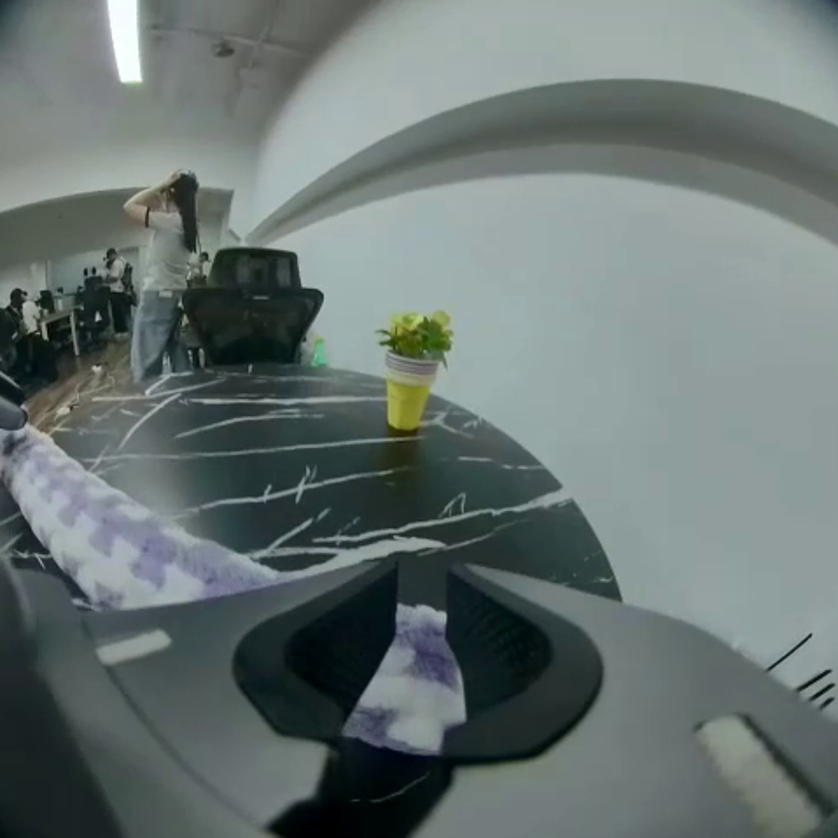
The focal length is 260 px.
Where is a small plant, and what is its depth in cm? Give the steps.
Pixel: (413, 335)
Endpoints: (390, 327), (452, 339)
Size in pixels = sqrt((452 - 390)^2 + (339 - 327)^2) = 63 px
True size: about 8.6 cm
Depth = focal length * true size / size in pixels = 260 * 8.6 / 63 = 35.5 cm
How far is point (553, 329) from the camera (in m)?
0.552
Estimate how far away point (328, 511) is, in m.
0.223
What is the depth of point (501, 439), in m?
0.416
